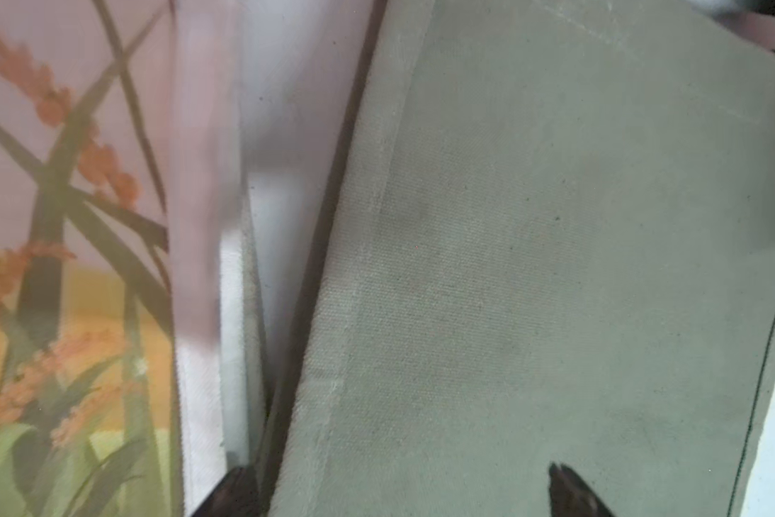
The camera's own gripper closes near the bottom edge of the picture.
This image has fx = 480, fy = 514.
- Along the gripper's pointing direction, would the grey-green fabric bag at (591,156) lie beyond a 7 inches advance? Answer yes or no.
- no
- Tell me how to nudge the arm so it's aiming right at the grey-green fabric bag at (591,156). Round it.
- right 3 inches, up 1 inch
